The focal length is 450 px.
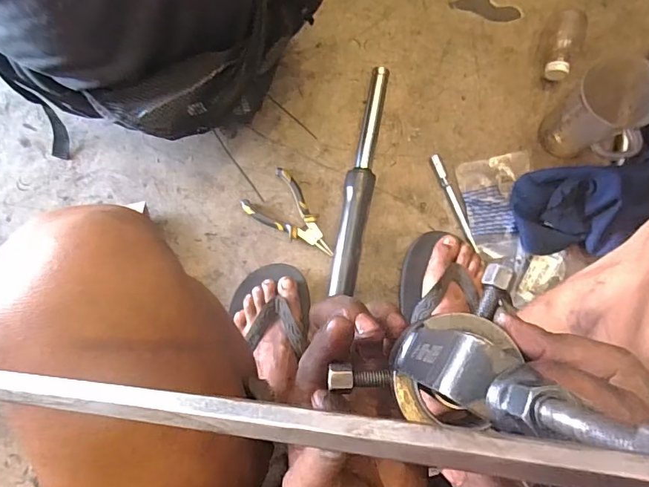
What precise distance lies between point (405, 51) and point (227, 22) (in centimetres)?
33.1

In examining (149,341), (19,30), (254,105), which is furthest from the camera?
(254,105)

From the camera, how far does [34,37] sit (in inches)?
15.75

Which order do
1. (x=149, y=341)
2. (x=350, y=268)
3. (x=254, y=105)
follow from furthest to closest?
1. (x=350, y=268)
2. (x=254, y=105)
3. (x=149, y=341)

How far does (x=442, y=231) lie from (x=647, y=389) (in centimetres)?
48.3

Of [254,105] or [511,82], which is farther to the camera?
[511,82]

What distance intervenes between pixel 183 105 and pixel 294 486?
423mm

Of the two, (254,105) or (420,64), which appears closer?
(254,105)

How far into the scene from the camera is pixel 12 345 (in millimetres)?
192

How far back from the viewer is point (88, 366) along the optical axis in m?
0.197

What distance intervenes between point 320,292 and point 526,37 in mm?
503

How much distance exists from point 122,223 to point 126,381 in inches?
2.88

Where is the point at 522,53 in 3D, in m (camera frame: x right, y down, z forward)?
(0.301, -0.290, 0.706)

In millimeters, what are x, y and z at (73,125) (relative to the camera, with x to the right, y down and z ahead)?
(-376, -176, 663)

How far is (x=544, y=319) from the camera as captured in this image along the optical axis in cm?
30.1

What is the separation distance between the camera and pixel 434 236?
634 mm

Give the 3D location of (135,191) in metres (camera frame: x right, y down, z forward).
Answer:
(-0.284, -0.078, 0.667)

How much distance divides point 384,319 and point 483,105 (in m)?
0.571

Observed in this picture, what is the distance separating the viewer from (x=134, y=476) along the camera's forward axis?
0.724 ft

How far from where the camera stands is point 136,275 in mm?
206

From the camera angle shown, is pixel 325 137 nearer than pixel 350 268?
No

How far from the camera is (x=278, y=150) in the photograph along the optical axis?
26.76 inches

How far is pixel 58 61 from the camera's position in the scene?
16.62 inches
